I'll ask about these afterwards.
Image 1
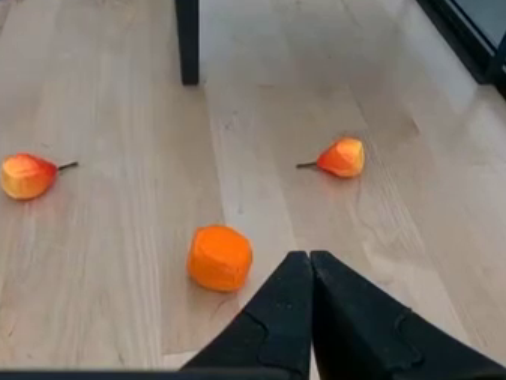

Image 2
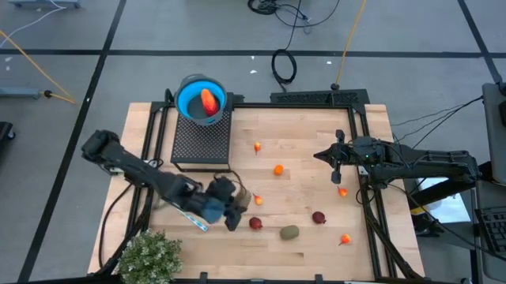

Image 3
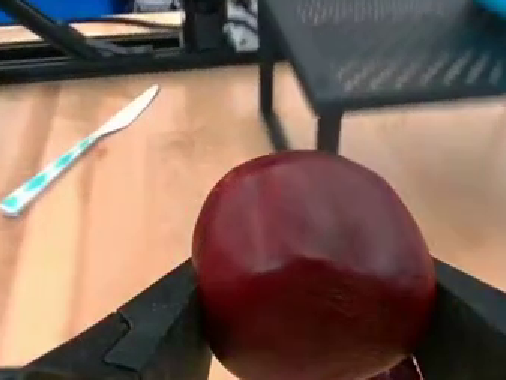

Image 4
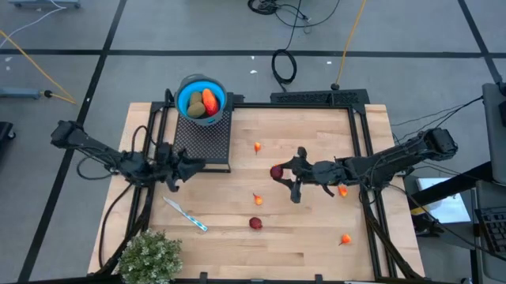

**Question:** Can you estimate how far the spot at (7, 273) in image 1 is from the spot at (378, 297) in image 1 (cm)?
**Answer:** 28.2 centimetres.

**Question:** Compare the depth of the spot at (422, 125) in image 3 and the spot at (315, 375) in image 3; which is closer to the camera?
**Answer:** The spot at (315, 375) in image 3.

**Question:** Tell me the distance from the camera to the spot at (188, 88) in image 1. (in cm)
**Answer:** 44.2 centimetres.

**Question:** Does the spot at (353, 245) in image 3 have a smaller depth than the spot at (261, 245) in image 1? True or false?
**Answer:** True.

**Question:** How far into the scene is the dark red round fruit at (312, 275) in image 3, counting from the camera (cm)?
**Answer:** 7.9 centimetres.

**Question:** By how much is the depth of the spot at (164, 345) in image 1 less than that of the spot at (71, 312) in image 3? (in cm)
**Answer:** 4.9 centimetres.

